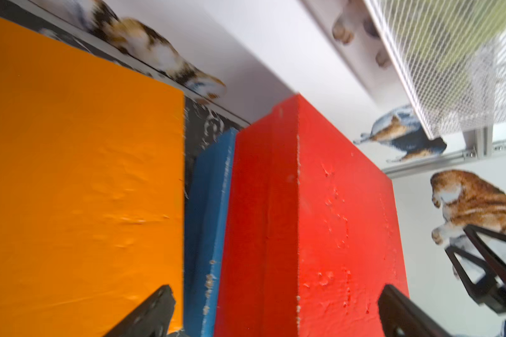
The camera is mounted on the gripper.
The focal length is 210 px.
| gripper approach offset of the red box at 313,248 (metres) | 0.08 |
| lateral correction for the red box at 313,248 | right |
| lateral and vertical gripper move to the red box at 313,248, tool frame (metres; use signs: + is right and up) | [0.03, -0.06] |
